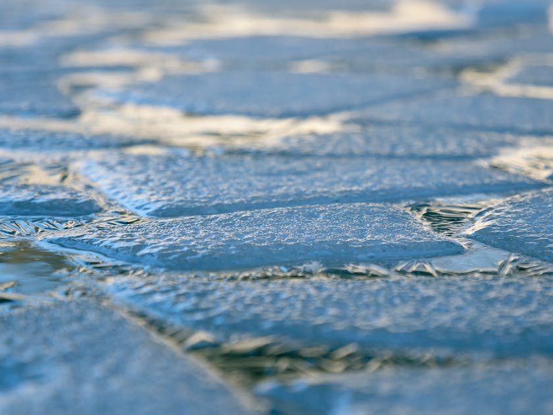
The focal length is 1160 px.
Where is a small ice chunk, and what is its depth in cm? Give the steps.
Location: (282, 181)
Edges: (88, 177), (540, 184)
Size in the image = sqrt((540 - 88)^2 + (184 - 177)^2) = 452 px
Actual size ≈ 42.0 cm
Depth = focal length * actual size / size in the image = 1160 * 42.0 / 452 = 107.8 cm
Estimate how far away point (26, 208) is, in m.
0.991
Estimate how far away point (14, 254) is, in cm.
89.9
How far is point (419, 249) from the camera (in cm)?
91.4
